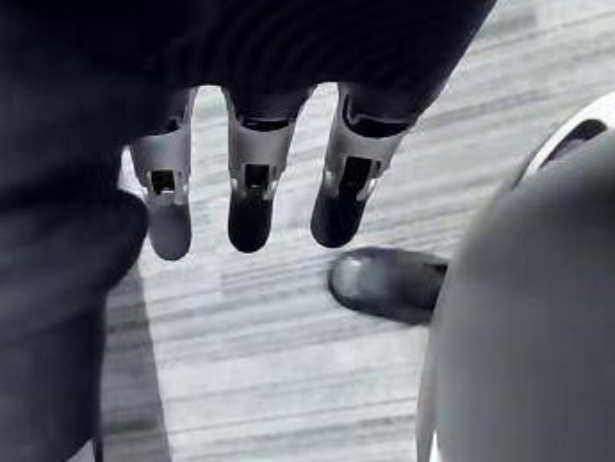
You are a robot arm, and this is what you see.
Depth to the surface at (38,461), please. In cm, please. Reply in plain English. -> The estimated depth of the surface at (38,461) from the camera is 6.5 centimetres.
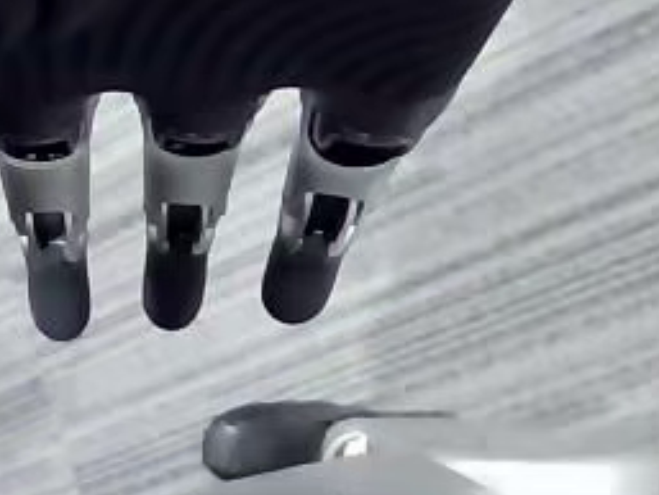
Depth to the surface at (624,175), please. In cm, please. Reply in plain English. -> The estimated depth of the surface at (624,175) from the camera is 54.9 centimetres.
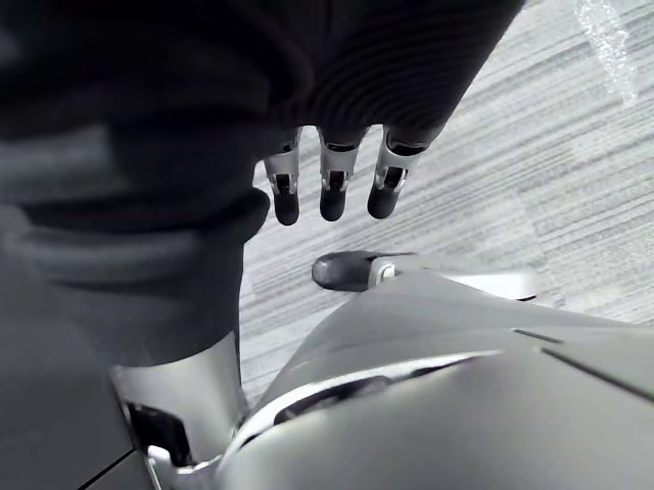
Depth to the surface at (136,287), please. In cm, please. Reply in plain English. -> The estimated depth of the surface at (136,287) from the camera is 5.9 centimetres.
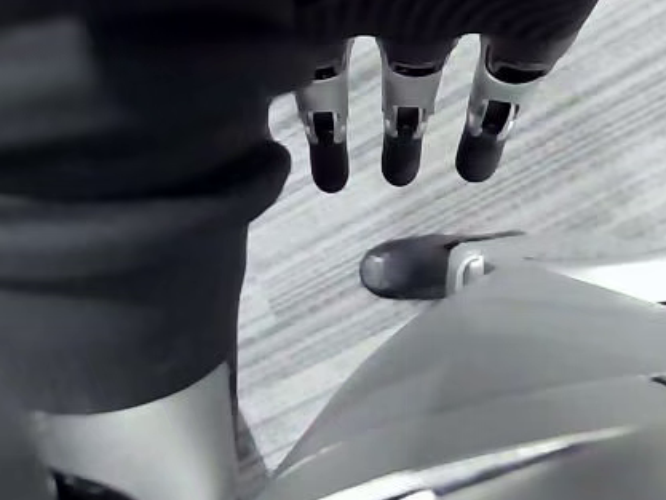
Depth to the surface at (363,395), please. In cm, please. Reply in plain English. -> The estimated depth of the surface at (363,395) from the camera is 12.1 centimetres.
